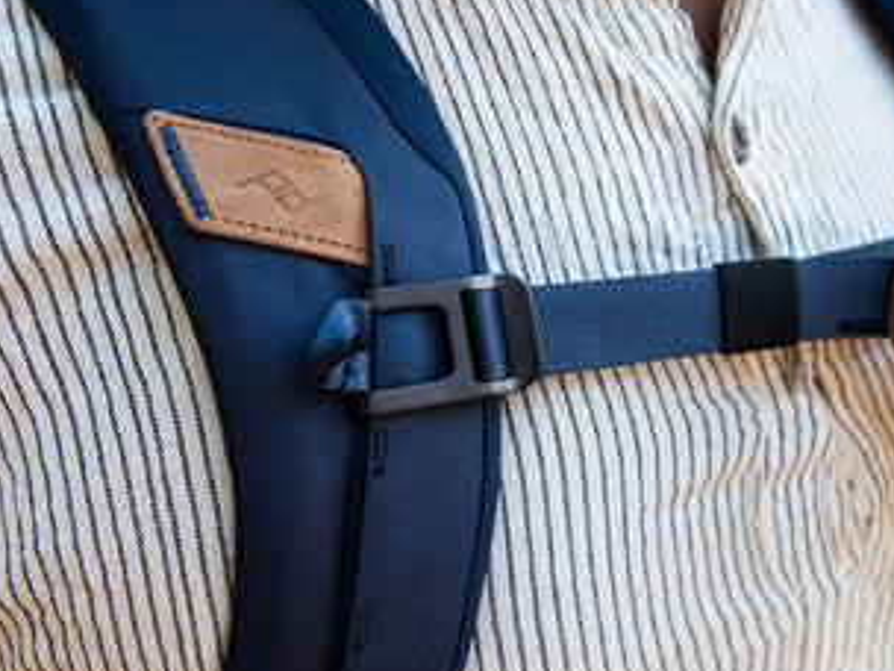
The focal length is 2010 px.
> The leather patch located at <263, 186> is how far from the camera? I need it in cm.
Around 48.8 cm.
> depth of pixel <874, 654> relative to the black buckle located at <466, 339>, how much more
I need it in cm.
Pixel <874, 654> sits 8.6 cm further back.
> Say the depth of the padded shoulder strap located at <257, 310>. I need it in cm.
Estimated at 48.5 cm.
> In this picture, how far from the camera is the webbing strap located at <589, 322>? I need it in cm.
Close to 52.4 cm.
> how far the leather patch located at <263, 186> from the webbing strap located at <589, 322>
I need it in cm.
It comes to 9.4 cm.
